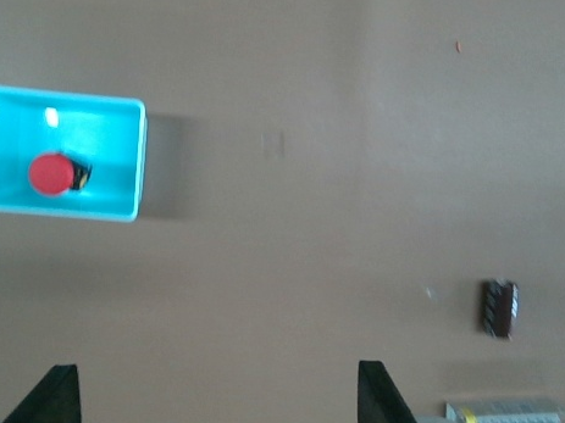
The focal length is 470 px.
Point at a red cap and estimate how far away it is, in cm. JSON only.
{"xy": [50, 172], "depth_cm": 41.4}
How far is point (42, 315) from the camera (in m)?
0.503
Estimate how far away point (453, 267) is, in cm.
53.8
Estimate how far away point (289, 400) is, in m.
0.537
